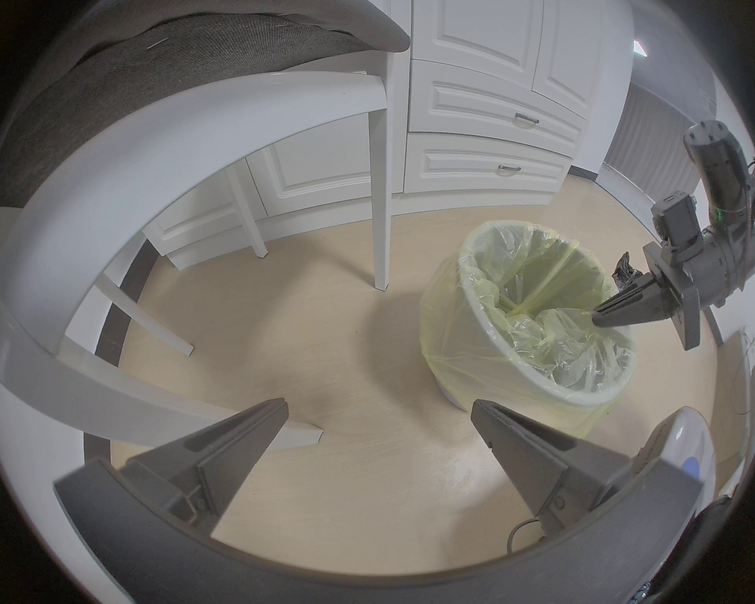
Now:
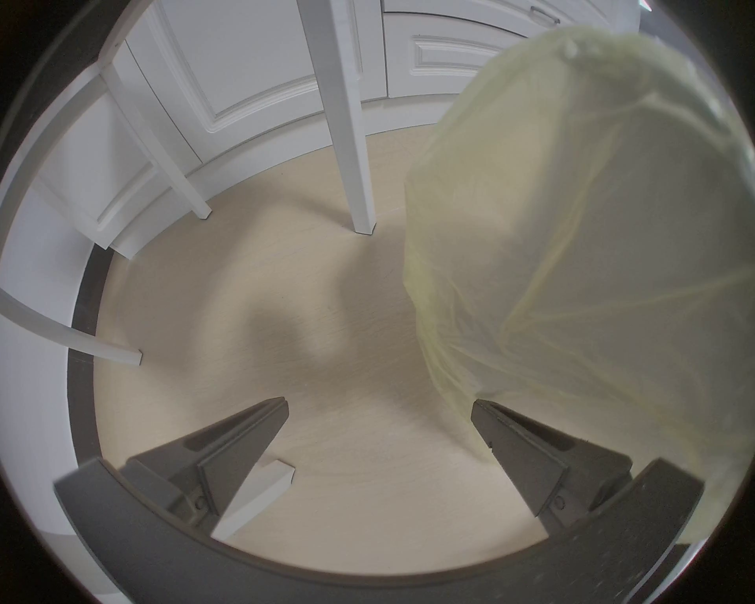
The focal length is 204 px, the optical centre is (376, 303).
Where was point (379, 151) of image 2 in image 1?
[393, 232]
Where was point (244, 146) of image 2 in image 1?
[300, 212]
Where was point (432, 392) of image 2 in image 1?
[415, 384]
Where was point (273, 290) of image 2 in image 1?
[320, 317]
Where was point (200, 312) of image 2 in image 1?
[259, 323]
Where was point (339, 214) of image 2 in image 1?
[365, 275]
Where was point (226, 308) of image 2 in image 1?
[283, 324]
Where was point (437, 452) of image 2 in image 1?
[417, 422]
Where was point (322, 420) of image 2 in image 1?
[346, 397]
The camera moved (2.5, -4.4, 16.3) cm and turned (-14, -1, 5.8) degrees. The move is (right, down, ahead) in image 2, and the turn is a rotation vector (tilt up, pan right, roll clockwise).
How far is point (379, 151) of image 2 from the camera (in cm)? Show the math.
Same point in image 1: (393, 232)
Lens distortion: too large to triangulate
Depth ≈ 35.8 cm
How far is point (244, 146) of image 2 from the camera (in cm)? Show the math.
Same point in image 1: (300, 212)
Lens distortion: too large to triangulate
Depth ≈ 30.5 cm
